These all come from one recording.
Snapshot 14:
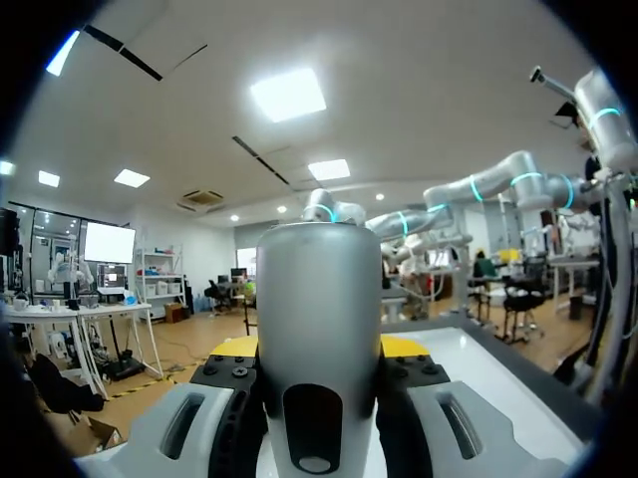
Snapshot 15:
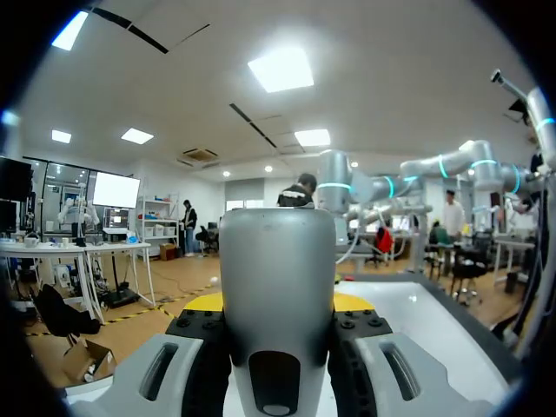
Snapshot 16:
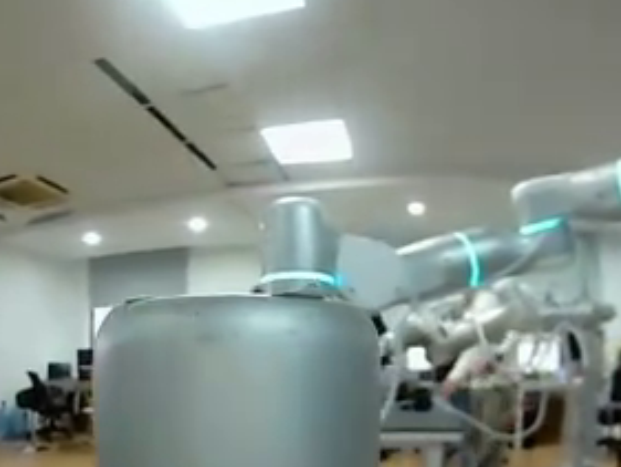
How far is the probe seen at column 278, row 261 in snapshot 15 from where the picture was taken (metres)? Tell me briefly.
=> Roughly 0.07 metres from the viewpoint.
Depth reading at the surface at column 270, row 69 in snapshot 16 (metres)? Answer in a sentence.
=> Its depth is about 2.68 metres.
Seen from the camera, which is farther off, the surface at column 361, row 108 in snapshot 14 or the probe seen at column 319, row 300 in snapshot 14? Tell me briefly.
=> The surface at column 361, row 108 in snapshot 14, by depth.
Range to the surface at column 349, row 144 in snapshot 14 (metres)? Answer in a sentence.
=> It's 2.68 metres away.
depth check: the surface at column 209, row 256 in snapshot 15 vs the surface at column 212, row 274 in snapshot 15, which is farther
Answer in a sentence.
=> The surface at column 209, row 256 in snapshot 15 is farther.
